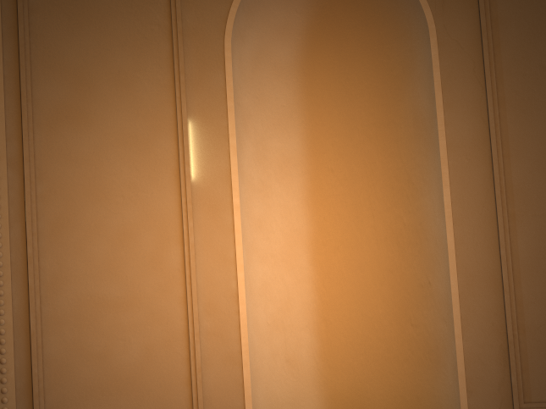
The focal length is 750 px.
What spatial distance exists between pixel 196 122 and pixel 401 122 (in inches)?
40.5

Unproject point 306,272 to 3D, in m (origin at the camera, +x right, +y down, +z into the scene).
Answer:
(0.17, 0.34, 3.75)

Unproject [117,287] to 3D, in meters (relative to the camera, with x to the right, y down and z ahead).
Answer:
(-0.66, 0.35, 3.15)

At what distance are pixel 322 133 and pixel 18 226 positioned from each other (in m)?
1.60

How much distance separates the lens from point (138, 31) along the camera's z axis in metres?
3.37

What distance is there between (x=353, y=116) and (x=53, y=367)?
1.92 meters

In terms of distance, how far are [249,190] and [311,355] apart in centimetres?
88

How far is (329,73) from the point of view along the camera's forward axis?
12.9 feet

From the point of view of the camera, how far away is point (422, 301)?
11.7 feet

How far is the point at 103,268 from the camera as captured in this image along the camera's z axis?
3.14 metres

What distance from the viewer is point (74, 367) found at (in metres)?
3.04

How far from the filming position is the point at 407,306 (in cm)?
362

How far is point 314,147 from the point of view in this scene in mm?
3867

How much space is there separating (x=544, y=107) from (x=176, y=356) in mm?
1919

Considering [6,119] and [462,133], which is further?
[462,133]

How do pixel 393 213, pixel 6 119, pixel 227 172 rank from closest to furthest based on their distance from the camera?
pixel 6 119 → pixel 227 172 → pixel 393 213

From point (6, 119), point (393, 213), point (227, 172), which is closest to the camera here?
point (6, 119)

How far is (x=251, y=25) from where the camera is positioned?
12.2 feet

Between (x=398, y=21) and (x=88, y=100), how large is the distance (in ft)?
5.03

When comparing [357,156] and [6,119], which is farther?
[357,156]

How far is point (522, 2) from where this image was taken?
3.41m

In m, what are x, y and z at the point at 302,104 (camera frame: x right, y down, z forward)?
(0.15, -0.51, 3.89)

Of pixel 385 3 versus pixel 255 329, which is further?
pixel 385 3
